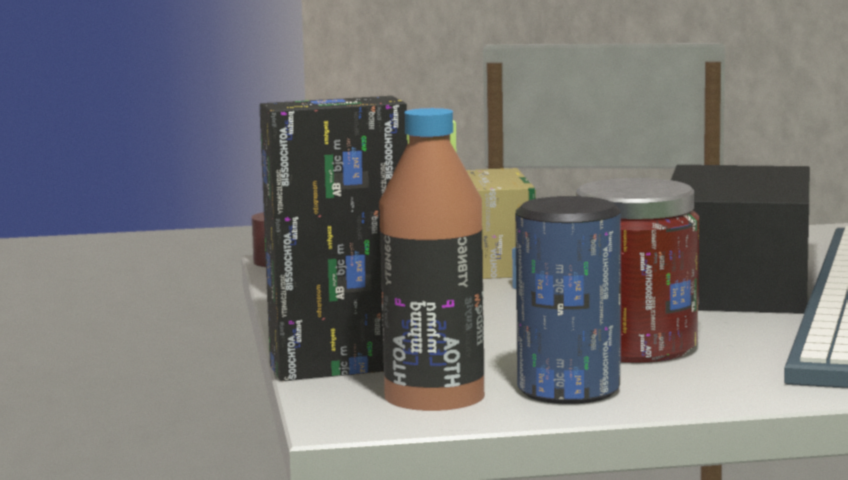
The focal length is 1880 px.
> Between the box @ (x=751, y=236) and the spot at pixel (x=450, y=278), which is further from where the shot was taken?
the box @ (x=751, y=236)
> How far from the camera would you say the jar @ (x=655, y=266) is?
~1.25 m
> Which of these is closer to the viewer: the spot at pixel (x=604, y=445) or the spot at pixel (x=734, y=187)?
the spot at pixel (x=604, y=445)
